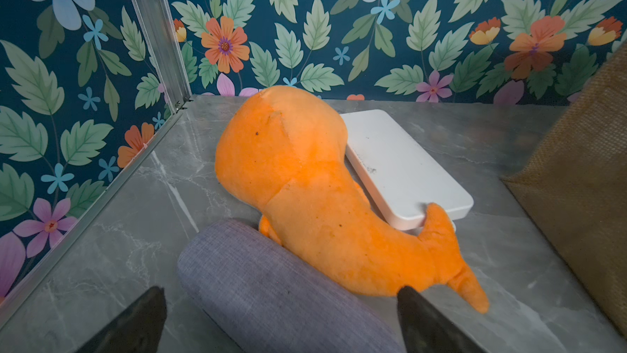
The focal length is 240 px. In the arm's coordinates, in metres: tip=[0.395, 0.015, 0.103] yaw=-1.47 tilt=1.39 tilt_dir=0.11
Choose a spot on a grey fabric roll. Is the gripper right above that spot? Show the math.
Grey fabric roll: at (268, 298)
Spot straight below the gripper: (287, 348)
Gap right in the picture ~ -0.012 m
Gap up in the picture ~ 0.024 m
Picture right, in the arm's axes = (cos(yaw), sin(yaw)) = (cos(-1.47), sin(-1.47)) = (0.101, -0.995)
Picture up, in the arm's axes = (-sin(yaw), cos(yaw)) = (0.995, 0.101)
Move = gap right * picture right + gap up * picture up = -0.012 * (0.101, -0.995) + 0.024 * (0.995, 0.101) = (0.023, 0.014) m
New position = tip + move = (0.395, 0.015) + (0.023, 0.014) = (0.418, 0.029) m
Distance to move = sqrt(0.023**2 + 0.014**2) = 0.027 m
Lined up (within 0.02 m)? 0.027 >= 0.02, so no
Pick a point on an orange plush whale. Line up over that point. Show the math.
Orange plush whale: at (305, 189)
Spot straight below the gripper: (287, 348)
Gap right in the picture ~ 0.015 m
Gap up in the picture ~ 0.084 m
Picture right, in the arm's axes = (cos(yaw), sin(yaw)) = (cos(-1.47), sin(-1.47)) = (0.101, -0.995)
Picture up, in the arm's axes = (-sin(yaw), cos(yaw)) = (0.995, 0.101)
Move = gap right * picture right + gap up * picture up = 0.015 * (0.101, -0.995) + 0.084 * (0.995, 0.101) = (0.085, -0.006) m
New position = tip + move = (0.395, 0.015) + (0.085, -0.006) = (0.480, 0.009) m
Distance to move = sqrt(0.085**2 + (-0.006)**2) = 0.085 m
Lined up before moving (within 0.02 m)? 0.085 >= 0.02, so no
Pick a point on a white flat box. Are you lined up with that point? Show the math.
White flat box: at (403, 166)
Spot straight below the gripper: (287, 348)
Gap right in the picture ~ 0.102 m
Gap up in the picture ~ 0.116 m
Picture right, in the arm's axes = (cos(yaw), sin(yaw)) = (cos(-1.47), sin(-1.47)) = (0.101, -0.995)
Picture up, in the arm's axes = (-sin(yaw), cos(yaw)) = (0.995, 0.101)
Move = gap right * picture right + gap up * picture up = 0.102 * (0.101, -0.995) + 0.116 * (0.995, 0.101) = (0.126, -0.090) m
New position = tip + move = (0.395, 0.015) + (0.126, -0.090) = (0.521, -0.075) m
Distance to move = sqrt(0.126**2 + (-0.090)**2) = 0.155 m
Lined up (within 0.02 m)? 0.155 >= 0.02, so no
